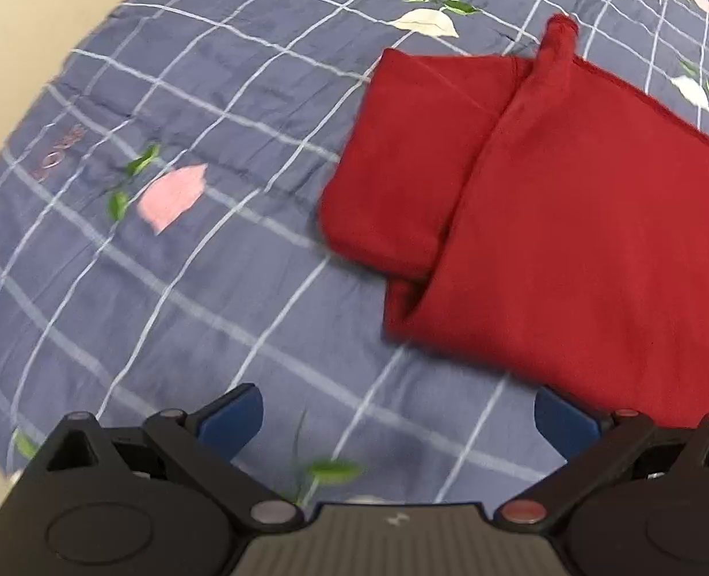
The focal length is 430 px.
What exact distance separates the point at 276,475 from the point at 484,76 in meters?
0.29

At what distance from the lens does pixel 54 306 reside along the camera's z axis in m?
0.24

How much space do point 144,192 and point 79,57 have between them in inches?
7.45

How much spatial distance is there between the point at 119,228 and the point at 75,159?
8.1 cm

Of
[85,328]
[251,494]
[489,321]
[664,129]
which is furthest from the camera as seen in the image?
[664,129]

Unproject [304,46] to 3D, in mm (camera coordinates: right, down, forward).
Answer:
(-42, -180, 284)

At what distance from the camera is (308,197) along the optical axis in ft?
0.85

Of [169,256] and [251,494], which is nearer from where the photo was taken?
[251,494]

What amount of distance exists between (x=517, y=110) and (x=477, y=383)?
170mm

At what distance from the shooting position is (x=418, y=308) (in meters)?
0.21

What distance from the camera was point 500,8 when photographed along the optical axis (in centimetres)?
30.4

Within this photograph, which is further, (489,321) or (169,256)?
(169,256)

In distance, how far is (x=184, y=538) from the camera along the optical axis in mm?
52

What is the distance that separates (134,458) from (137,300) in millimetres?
177

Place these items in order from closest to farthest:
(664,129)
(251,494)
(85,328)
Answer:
1. (251,494)
2. (85,328)
3. (664,129)

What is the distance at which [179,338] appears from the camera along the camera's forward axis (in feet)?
0.77

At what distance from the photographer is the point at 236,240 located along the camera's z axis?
250 millimetres

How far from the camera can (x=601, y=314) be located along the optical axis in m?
0.21

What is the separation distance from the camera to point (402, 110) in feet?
0.81

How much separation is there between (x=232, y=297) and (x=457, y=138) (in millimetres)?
162

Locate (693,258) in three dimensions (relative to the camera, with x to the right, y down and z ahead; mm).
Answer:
(238, -21, 232)

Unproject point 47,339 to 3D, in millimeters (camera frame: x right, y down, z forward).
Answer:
(-208, 34, 231)

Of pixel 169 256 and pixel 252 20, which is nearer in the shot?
pixel 169 256
